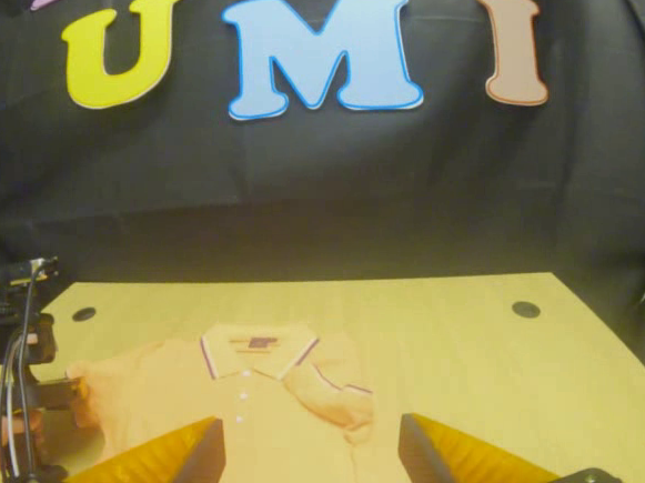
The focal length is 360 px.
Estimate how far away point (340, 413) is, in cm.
34.5
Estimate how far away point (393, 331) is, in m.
0.52
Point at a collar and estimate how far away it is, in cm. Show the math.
Pixel: (245, 348)
Opposite edges: (203, 353), (310, 351)
Apparent span = √((310 - 203)² + (353 - 351)²) = 107 px
Real span ≈ 15.4 cm
Depth = focal length · real span / apparent span = 360 · 15.4 / 107 = 51.8 cm
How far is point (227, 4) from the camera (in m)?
0.48
